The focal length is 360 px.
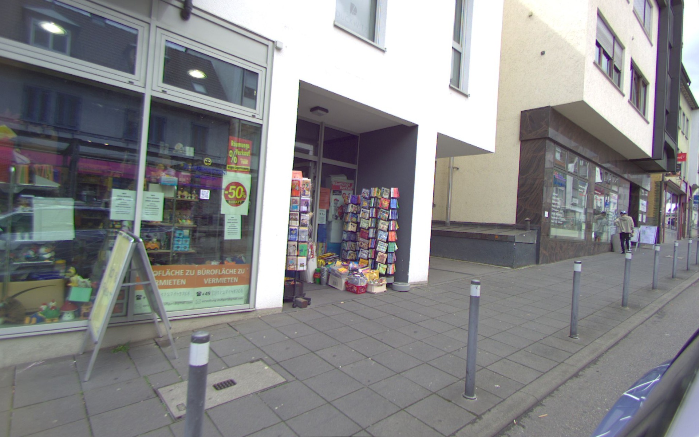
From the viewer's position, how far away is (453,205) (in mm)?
12564

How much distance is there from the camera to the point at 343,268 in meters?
6.38

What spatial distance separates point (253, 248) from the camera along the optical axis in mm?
4595

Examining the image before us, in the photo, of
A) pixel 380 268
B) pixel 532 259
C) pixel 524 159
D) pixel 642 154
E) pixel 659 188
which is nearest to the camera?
pixel 380 268

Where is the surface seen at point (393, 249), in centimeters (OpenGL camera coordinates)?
(88, -61, -651)

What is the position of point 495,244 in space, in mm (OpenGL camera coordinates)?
(4120, -791, -9887)

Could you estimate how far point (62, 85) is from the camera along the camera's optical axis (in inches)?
131

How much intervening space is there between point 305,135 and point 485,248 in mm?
5754

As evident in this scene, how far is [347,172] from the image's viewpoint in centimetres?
827

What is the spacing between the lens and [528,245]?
9790 millimetres

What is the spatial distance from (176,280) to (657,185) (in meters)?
25.8

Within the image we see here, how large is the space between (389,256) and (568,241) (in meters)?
8.08

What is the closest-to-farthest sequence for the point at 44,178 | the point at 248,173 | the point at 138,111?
1. the point at 44,178
2. the point at 138,111
3. the point at 248,173

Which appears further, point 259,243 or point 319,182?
point 319,182

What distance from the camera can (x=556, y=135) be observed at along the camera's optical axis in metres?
10.5

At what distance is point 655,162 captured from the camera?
16994 millimetres

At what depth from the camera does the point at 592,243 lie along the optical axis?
1300 cm

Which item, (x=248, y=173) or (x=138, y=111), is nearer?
(x=138, y=111)

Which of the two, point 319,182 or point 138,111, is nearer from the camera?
point 138,111

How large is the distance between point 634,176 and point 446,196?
1014 cm

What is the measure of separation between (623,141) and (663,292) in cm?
879

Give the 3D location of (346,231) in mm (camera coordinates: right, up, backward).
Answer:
(39, -336, -7488)

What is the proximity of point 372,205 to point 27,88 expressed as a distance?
5130 mm
